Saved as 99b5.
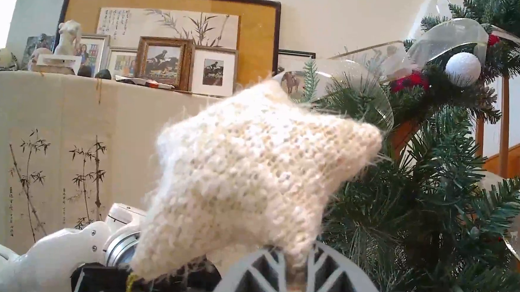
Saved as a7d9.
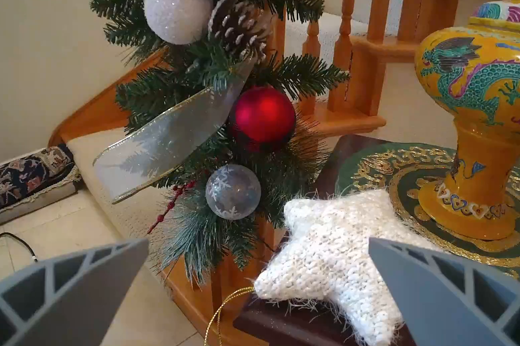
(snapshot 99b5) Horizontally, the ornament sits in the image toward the right.
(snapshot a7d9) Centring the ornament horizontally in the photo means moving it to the right.
